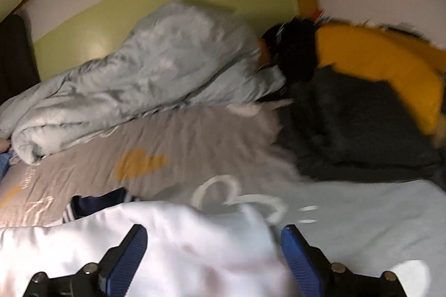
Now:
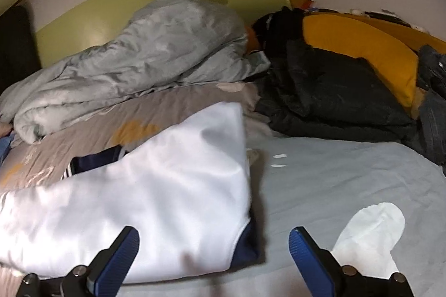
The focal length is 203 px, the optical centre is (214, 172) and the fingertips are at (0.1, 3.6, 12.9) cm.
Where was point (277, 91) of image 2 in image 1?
[307, 131]
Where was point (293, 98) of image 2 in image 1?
[325, 139]
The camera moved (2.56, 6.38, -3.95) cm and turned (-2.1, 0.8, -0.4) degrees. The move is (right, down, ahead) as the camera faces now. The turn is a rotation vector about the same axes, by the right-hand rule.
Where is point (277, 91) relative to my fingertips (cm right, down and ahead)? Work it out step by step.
Match in image 1: (307, 131)
Lens distortion: too large to triangulate
Depth by eye ≈ 30.7 cm
Right of the camera ≈ 10.5 cm
Down from the camera ≈ -13.6 cm
Offset = (right, down, depth) − fingertips = (10.5, -13.6, 30.7) − (0.1, 3.6, 12.9) = (10.4, -17.2, 17.8) cm
If I closed now, would that point be between the fingertips? no
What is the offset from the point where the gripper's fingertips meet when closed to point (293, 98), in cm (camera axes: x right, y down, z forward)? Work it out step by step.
Match in image 1: (325, 139)
Lens distortion: too large to triangulate
Depth by eye ≈ 28.3 cm
Right of the camera ≈ 12.4 cm
Down from the camera ≈ -11.6 cm
Offset = (right, down, depth) − fingertips = (12.4, -11.6, 28.3) − (0.1, 3.6, 12.9) = (12.3, -15.2, 15.4) cm
If I closed now, would that point be between the fingertips? no
